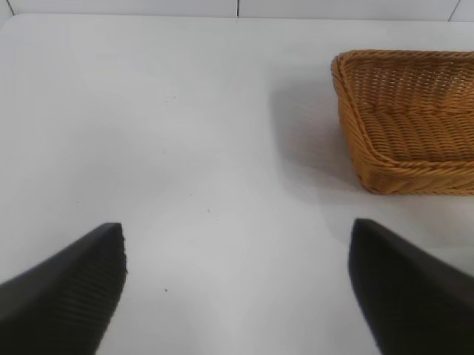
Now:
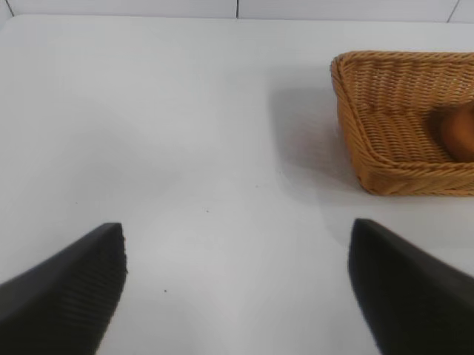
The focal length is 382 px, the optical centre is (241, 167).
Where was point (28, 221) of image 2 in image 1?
[28, 220]
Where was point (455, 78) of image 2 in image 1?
[456, 76]
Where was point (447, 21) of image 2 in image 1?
[448, 20]
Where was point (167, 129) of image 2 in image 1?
[168, 128]
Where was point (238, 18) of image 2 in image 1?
[238, 16]
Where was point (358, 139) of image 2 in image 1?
[358, 138]
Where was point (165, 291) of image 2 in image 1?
[166, 290]
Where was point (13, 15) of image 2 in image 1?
[14, 15]
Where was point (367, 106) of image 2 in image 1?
[368, 105]
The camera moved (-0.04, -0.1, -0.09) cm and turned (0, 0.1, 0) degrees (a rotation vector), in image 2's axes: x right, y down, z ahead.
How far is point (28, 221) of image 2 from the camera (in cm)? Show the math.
In image 1: (28, 220)
Lens distortion: small
Without the rotation = (28, 220) rotated by (0, -0.1, 0) degrees = (27, 220)
Disparity in x = 27 − 28 = -1 px, too small to triangulate
Depth ≈ 40.4 cm
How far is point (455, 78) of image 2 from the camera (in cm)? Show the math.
In image 1: (456, 76)
Lens distortion: small
Without the rotation = (456, 76) rotated by (0, -0.1, 0) degrees = (455, 76)
Disparity in y = 76 − 78 = -2 px, too small to triangulate
Depth ≈ 49.9 cm
